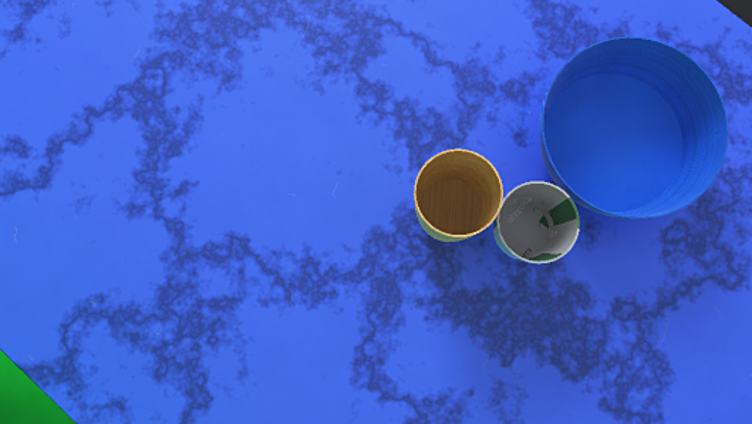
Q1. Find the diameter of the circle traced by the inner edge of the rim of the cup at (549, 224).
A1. 0.052 m

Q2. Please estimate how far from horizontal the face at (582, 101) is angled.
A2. 0°

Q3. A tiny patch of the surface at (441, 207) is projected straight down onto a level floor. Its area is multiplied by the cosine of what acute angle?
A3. 0°

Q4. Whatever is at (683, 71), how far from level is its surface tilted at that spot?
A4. 82°

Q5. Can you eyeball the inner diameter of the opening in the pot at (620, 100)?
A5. 0.126 m

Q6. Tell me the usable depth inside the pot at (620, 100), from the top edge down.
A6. 0.050 m

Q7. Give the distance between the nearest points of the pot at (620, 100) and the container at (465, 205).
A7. 0.044 m

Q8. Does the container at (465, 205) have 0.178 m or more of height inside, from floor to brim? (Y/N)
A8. N

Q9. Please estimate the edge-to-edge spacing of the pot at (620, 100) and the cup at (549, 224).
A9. 0.006 m

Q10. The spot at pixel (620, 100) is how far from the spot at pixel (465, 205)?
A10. 0.146 m

